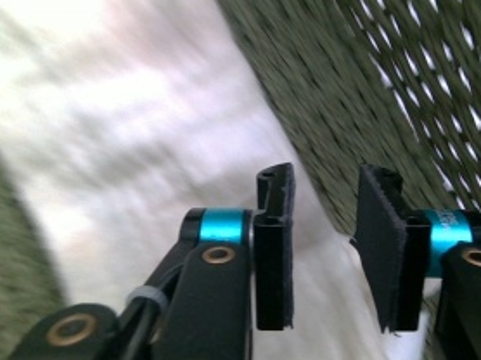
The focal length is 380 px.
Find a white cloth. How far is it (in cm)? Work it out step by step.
Pixel: (109, 89)
Endpoints: (43, 239), (275, 118)
Size in pixels = sqrt((275 - 43)^2 + (239 - 118)^2) = 262 px
Real size ≈ 9.1 cm
Distance = focal length * real size / size in pixels = 380 * 9.1 / 262 = 13.2 cm
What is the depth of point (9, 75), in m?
0.126
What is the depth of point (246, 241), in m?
0.079
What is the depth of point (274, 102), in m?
0.145
